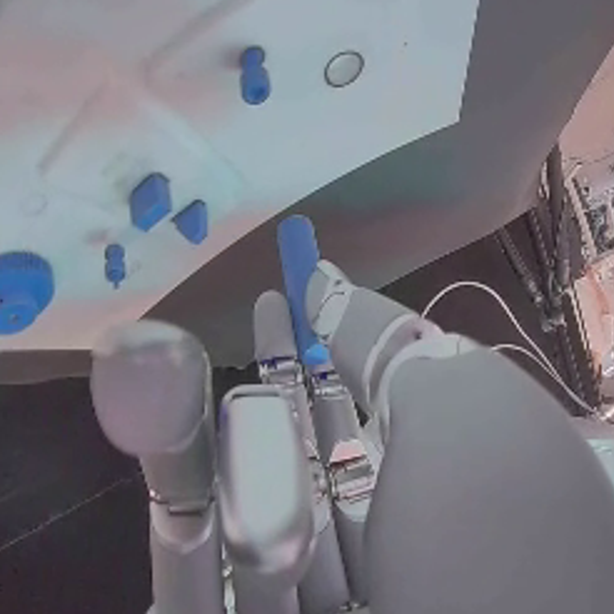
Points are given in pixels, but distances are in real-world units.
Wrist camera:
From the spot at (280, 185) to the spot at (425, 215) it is 247mm.
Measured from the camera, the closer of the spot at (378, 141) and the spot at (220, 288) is the spot at (378, 141).
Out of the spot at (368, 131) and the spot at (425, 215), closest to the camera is the spot at (368, 131).
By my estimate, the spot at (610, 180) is 2540mm from the camera.
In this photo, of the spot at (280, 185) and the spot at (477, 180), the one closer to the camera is the spot at (280, 185).
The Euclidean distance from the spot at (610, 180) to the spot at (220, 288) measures 3989mm.
